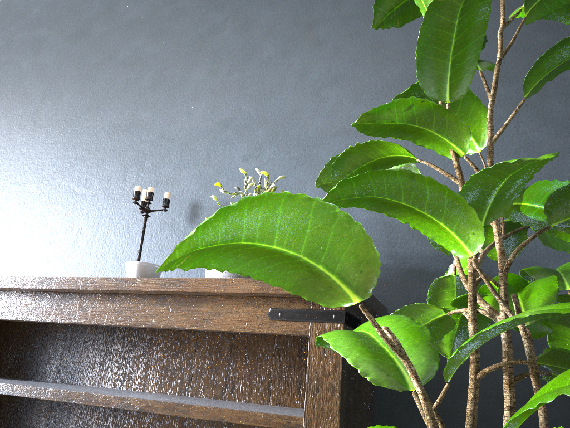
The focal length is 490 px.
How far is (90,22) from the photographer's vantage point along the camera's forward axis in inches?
102

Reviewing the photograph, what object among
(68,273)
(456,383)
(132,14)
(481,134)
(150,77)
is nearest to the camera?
(481,134)

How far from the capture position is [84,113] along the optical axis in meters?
2.39

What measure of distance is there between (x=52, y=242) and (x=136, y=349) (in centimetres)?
72

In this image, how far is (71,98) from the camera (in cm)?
246

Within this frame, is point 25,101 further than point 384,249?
Yes

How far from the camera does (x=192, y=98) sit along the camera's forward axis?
2.17 meters

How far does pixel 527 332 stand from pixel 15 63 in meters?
2.88

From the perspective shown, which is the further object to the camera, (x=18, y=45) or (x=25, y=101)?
(x=18, y=45)

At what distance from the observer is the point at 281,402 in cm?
158

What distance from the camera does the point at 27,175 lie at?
2.39 meters

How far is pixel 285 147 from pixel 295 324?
876 millimetres

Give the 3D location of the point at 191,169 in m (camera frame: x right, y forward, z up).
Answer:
(-0.39, 2.05, 0.22)

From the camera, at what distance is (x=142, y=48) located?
2389mm

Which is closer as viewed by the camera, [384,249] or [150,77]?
[384,249]

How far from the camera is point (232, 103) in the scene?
2.09 m

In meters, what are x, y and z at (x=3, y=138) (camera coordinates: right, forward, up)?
(-1.45, 2.55, 0.43)

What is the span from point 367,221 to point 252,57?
0.92 meters

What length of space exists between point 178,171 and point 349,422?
127 centimetres

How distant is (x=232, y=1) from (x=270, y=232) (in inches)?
80.7

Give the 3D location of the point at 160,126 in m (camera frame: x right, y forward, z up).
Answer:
(-0.55, 2.19, 0.42)

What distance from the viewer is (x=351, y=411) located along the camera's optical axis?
1242 millimetres

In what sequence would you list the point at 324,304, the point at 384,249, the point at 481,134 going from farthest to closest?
the point at 384,249, the point at 481,134, the point at 324,304
